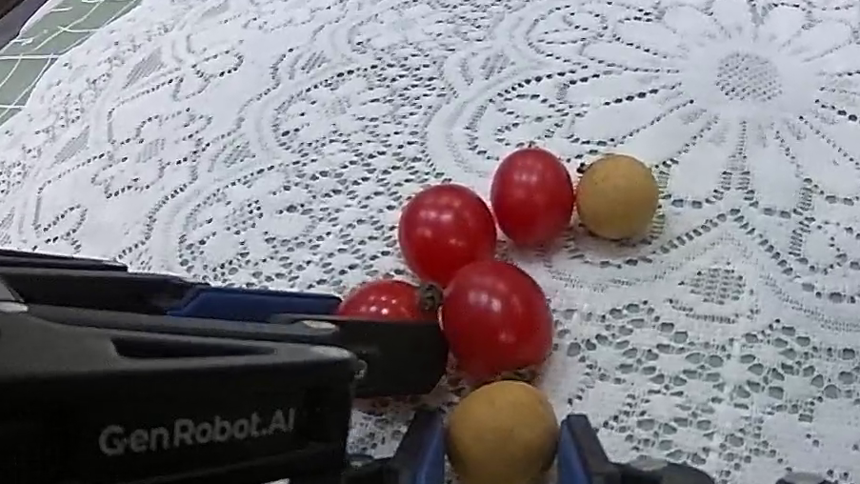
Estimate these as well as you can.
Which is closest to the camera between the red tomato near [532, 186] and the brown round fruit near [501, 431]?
brown round fruit

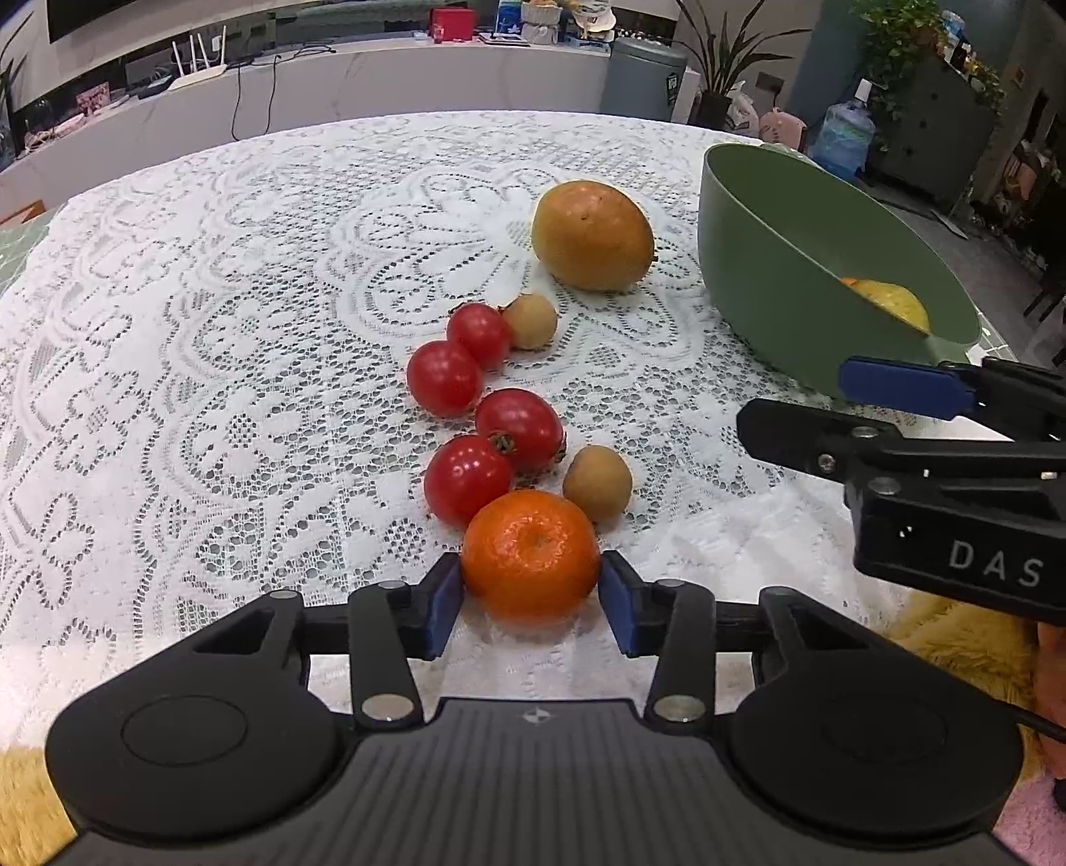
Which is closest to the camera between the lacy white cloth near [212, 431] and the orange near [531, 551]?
orange

